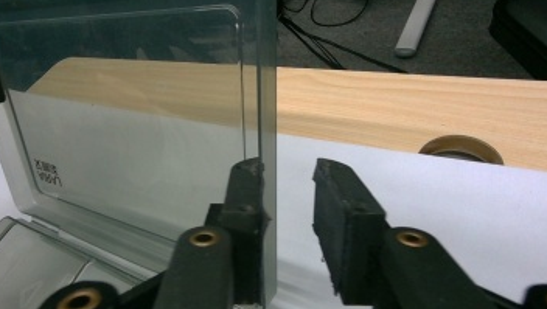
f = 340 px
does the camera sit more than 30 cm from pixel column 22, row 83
no
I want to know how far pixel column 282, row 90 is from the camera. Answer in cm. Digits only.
32
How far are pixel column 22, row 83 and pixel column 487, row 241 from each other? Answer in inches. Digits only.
11
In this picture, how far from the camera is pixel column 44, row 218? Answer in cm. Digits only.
22
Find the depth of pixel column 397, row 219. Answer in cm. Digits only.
19
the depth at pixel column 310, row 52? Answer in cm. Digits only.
138
